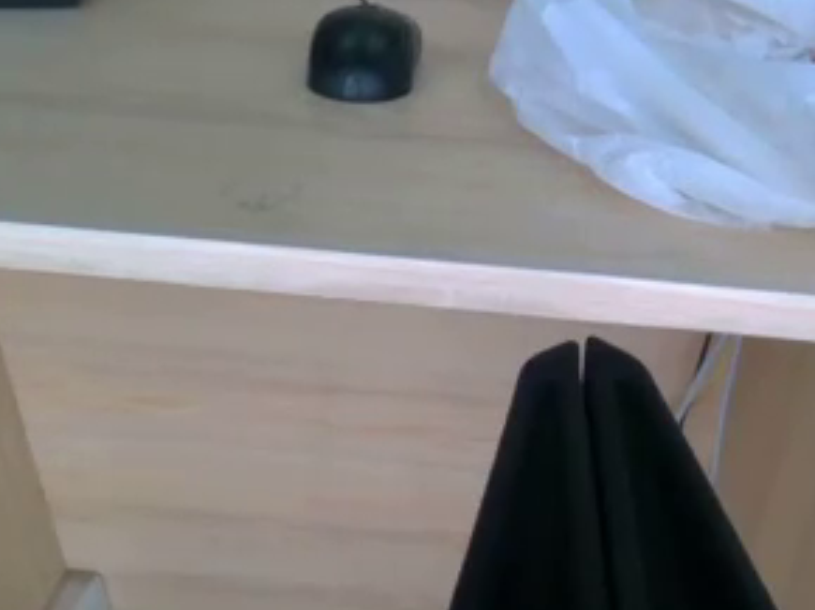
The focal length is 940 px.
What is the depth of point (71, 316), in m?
0.88
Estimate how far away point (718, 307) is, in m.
0.32
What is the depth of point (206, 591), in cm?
112.2
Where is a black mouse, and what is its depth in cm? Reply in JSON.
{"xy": [363, 40], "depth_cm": 42.8}
